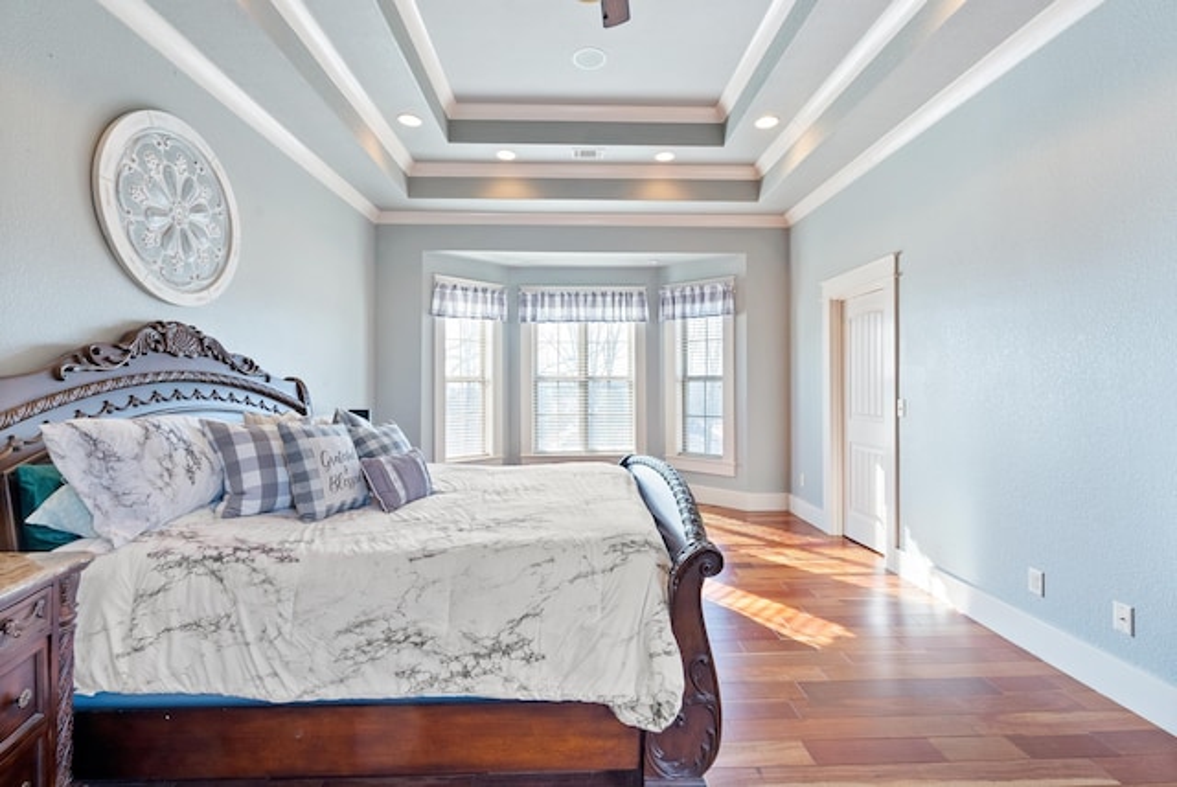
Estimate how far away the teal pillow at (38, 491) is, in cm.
177.1
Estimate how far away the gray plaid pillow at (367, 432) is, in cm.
270.1
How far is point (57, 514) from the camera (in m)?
1.739
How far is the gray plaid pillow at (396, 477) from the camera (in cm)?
237.1
